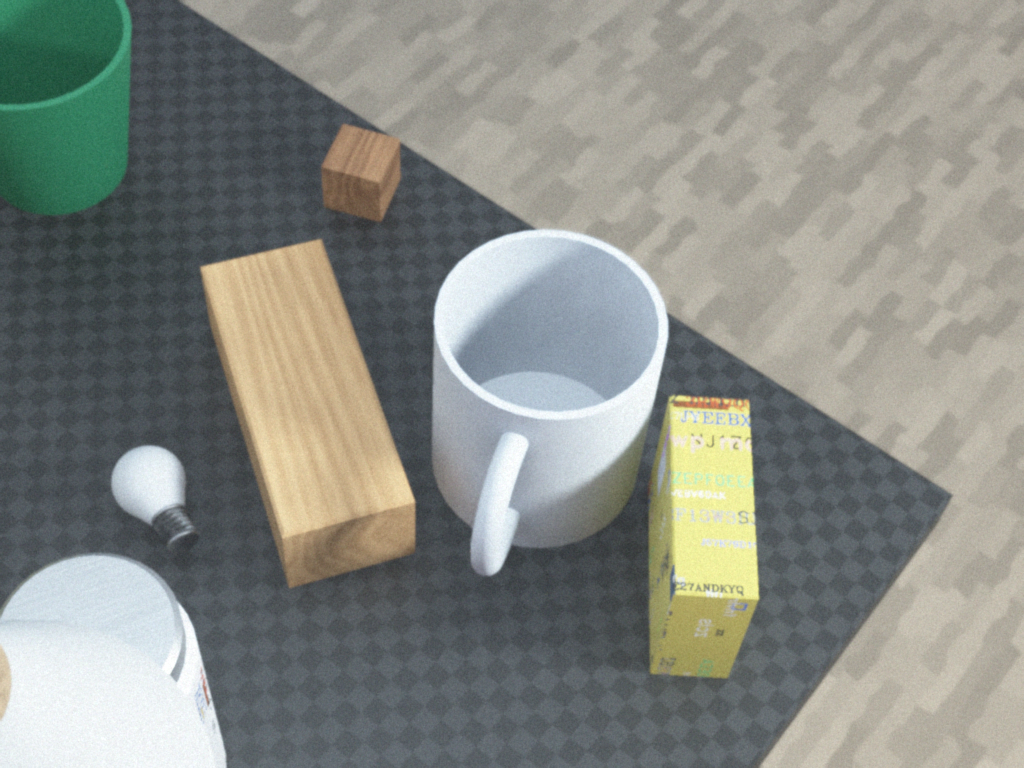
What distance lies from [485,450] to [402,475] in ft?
0.12

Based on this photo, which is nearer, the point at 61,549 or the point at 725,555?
the point at 725,555

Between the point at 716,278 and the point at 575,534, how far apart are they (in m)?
1.08

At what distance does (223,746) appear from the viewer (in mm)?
572

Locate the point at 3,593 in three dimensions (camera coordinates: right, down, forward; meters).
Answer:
(-0.191, 0.079, 0.611)

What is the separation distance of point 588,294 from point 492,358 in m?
0.06

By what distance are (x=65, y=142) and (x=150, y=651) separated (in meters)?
0.27

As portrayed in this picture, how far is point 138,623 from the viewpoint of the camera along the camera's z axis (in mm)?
480

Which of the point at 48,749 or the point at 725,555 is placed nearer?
the point at 48,749

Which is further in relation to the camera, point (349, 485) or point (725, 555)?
point (349, 485)

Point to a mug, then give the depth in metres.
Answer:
[549,356], 0.665 metres

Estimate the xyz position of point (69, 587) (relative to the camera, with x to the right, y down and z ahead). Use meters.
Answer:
(-0.132, 0.061, 0.485)

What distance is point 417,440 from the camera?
2.158ft

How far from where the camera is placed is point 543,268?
2.024 ft

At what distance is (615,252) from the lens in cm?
59.8

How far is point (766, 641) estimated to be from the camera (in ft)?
2.02

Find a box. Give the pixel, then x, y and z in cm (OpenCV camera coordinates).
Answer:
[701, 537], at (6.5, 5.3, 56.3)

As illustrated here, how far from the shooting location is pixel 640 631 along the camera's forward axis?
61.6cm

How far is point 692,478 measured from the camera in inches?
22.69
